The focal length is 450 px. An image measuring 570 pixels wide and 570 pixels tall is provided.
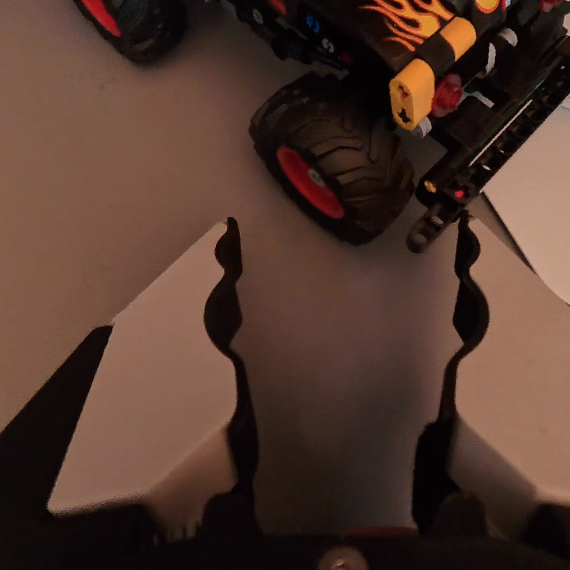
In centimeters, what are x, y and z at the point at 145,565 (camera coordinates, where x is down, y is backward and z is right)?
(3.1, -5.4, -1.5)

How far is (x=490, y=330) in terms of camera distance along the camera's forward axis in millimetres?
84

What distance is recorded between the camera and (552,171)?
0.17 meters

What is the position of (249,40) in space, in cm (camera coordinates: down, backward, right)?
(-11.1, -20.3, -1.4)

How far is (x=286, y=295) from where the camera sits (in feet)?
0.55

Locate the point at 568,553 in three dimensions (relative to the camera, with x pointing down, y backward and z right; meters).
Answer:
(0.033, -0.053, 0.035)

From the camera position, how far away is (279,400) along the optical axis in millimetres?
157

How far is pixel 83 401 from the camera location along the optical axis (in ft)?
0.26

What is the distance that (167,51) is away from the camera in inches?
7.79

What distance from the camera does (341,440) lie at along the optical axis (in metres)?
0.15

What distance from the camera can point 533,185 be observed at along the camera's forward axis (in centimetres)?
16.8

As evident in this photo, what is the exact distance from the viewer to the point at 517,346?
80 mm
